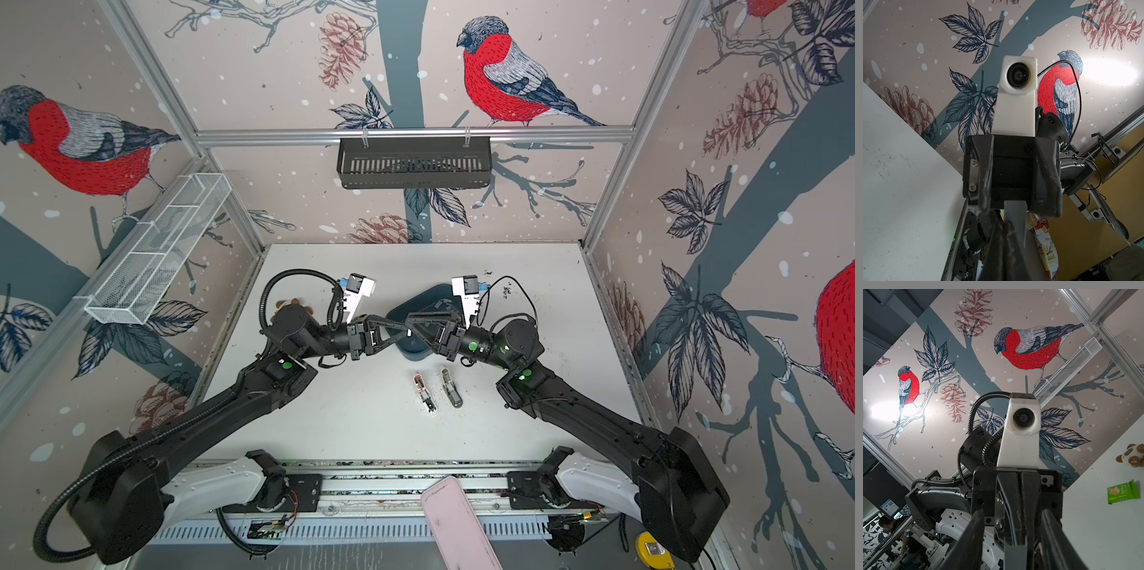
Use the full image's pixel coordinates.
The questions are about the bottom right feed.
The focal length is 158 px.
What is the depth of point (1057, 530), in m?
0.075
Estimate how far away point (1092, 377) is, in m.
0.710
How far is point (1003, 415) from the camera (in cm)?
71.0
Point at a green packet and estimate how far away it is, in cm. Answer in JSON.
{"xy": [1123, 492], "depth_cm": 44.2}
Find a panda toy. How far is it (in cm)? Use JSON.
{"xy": [1137, 456], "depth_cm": 47.7}
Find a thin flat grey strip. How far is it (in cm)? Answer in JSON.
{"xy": [1016, 556], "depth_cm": 8.7}
